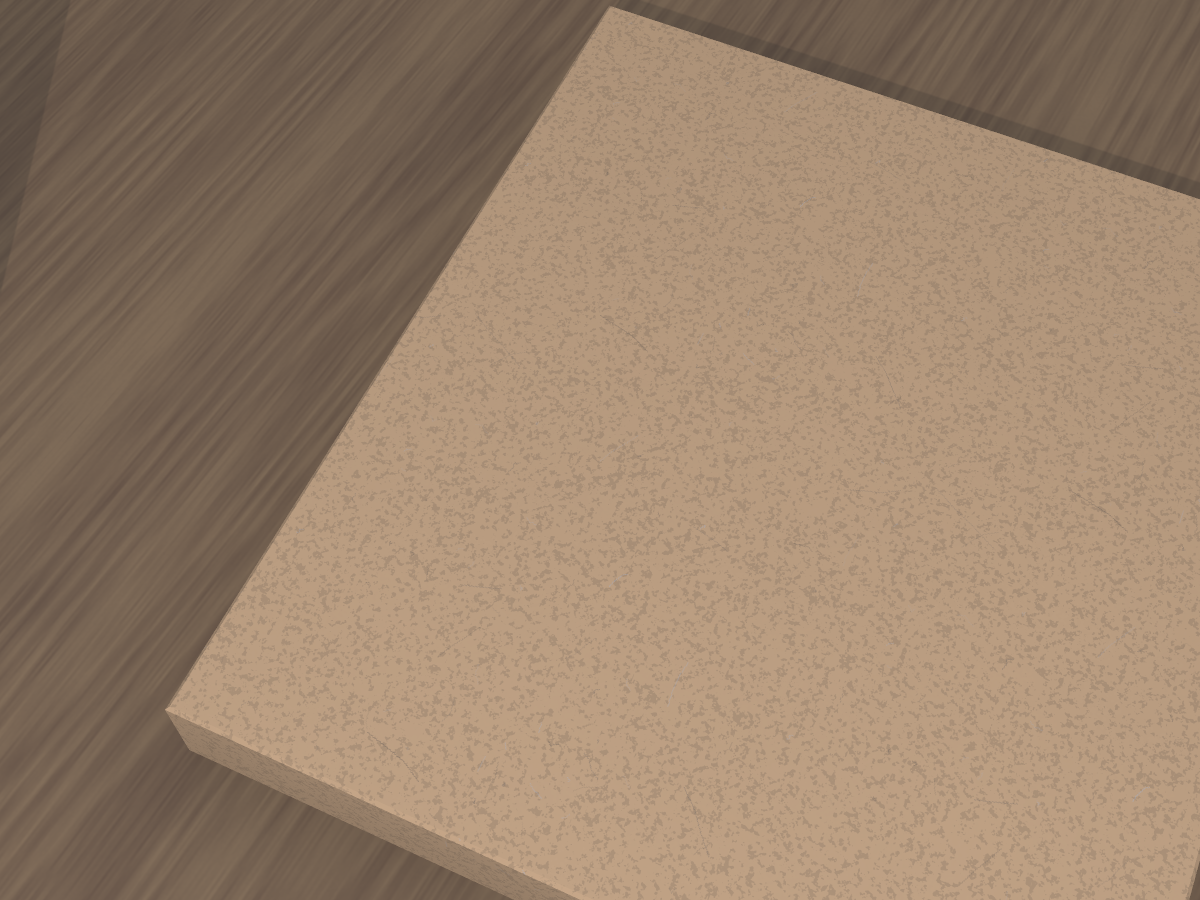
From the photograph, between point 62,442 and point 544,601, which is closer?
point 544,601

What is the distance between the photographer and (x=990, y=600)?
0.324 m

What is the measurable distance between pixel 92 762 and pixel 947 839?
0.558 ft

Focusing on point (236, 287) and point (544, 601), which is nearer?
point (544, 601)

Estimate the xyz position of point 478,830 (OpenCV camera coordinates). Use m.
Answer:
(-0.022, 0.070, 0.300)

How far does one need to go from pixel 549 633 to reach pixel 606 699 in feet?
0.058

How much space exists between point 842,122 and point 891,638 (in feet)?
0.441

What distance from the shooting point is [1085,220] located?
37.3 centimetres

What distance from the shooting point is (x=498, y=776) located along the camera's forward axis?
12.01 inches

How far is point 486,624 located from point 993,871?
0.106m

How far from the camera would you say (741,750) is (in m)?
0.308

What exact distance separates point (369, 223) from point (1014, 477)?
16.9 cm

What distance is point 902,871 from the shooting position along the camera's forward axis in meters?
0.296

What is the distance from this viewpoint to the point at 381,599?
324 mm

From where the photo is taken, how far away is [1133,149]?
0.415m

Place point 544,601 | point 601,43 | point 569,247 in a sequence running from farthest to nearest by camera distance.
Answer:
point 601,43 > point 569,247 > point 544,601

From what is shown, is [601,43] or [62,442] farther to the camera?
[601,43]

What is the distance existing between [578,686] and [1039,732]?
8.8 cm

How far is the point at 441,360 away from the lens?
1.159 ft

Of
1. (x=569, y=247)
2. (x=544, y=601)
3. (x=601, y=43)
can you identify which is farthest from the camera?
(x=601, y=43)

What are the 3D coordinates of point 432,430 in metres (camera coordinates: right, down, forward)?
(-0.035, -0.004, 0.344)

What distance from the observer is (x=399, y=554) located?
12.95 inches

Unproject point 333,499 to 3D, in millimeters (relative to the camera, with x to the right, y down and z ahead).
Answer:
(-55, 10, 335)
